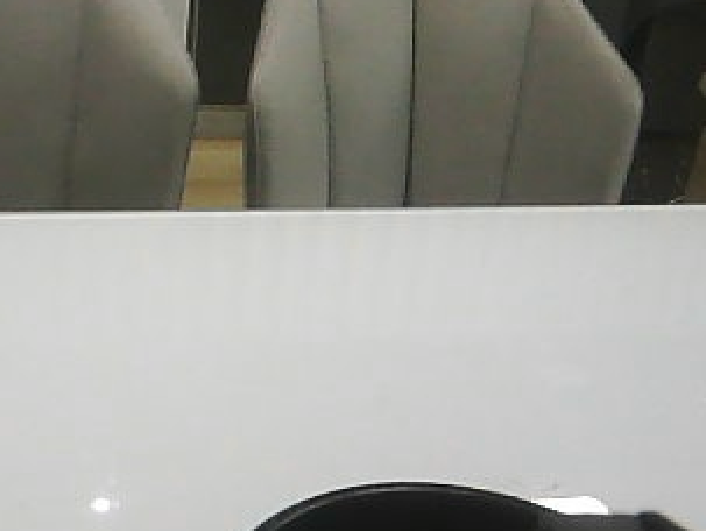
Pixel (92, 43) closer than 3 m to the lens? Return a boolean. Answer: True
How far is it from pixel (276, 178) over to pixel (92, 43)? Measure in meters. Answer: About 0.25 m.
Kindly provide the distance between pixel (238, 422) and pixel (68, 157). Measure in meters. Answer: About 0.73 m.
